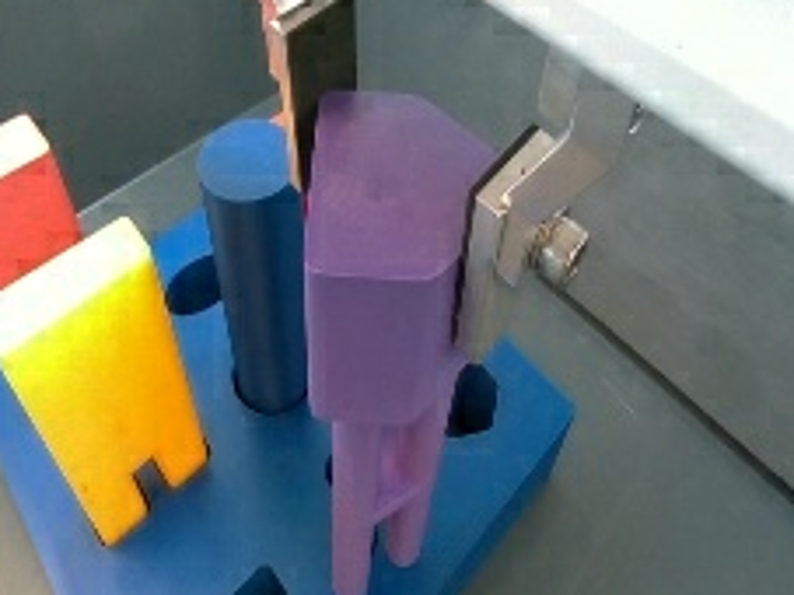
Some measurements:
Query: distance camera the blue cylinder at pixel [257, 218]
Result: Roughly 20.5 centimetres.
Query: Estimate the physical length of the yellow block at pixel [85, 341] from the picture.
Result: Estimated 10.1 centimetres.
